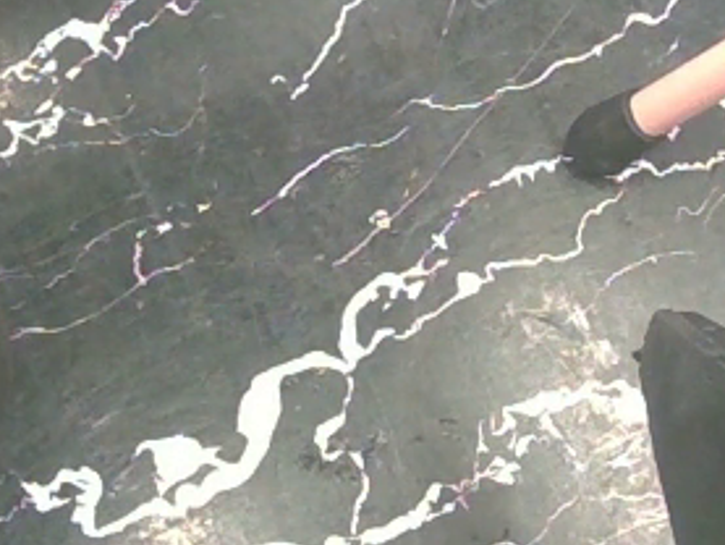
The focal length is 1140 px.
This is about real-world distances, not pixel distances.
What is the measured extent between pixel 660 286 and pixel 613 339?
0.067ft

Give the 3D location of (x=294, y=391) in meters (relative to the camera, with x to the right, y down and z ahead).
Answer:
(-0.020, 0.034, 0.329)

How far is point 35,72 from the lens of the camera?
363mm

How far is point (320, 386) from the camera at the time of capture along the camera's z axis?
1.079 feet

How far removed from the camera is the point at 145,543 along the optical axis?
1.061ft

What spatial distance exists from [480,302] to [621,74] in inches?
3.24

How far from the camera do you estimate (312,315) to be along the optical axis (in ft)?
1.096

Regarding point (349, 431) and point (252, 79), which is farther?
point (252, 79)

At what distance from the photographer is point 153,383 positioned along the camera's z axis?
1.096ft

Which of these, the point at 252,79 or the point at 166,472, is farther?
the point at 252,79

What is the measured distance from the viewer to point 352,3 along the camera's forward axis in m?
0.357

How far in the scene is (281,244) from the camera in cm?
34.0

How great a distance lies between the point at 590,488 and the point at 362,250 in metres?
0.093

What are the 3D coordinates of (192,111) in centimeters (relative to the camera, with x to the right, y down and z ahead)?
(-5.4, -5.1, 35.4)

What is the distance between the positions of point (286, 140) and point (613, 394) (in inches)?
4.82

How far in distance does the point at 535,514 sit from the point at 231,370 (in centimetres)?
9.4

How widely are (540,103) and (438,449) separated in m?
0.107

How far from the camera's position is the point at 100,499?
1.075 ft

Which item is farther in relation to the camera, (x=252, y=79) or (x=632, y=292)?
(x=252, y=79)

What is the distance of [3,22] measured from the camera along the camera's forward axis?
14.52 inches

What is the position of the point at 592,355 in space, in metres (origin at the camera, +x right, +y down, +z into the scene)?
(0.064, 0.023, 0.322)
